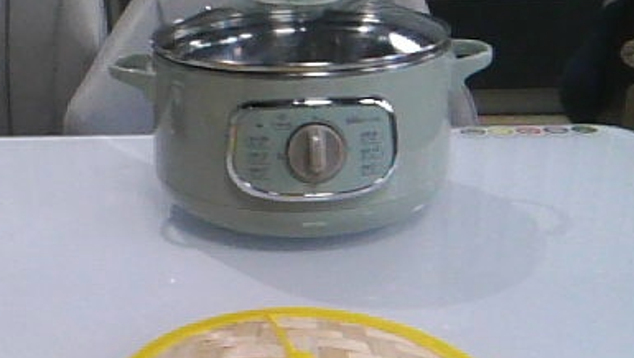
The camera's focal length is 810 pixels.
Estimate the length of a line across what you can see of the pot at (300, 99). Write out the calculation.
Actual size ≈ 26.0 cm
Edges: (155, 34), (442, 182)
Size in the image = √((442 − 155)² + (182 − 34)²) = 323 px
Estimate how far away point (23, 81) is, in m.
1.53
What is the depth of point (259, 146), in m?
0.57
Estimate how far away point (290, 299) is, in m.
0.56
